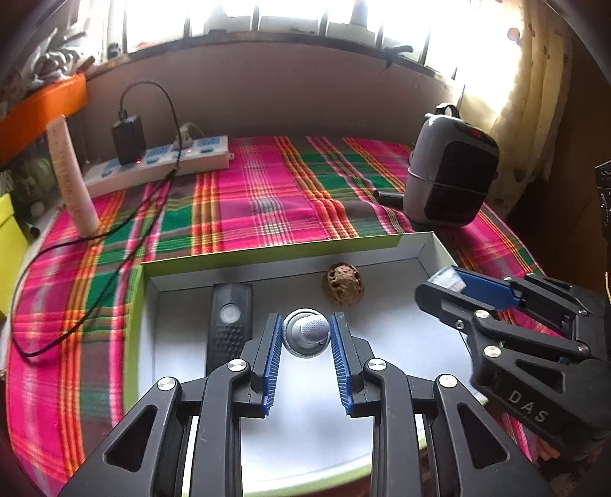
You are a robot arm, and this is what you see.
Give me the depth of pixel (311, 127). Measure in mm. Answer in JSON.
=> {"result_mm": 463}
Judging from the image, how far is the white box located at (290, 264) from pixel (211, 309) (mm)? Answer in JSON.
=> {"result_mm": 67}
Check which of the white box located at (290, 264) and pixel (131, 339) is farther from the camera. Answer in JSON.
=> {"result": "white box located at (290, 264)"}
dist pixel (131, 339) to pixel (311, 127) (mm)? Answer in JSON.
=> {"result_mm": 506}
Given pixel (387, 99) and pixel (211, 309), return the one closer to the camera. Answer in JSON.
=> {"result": "pixel (211, 309)"}
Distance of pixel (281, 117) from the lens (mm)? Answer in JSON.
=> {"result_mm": 432}
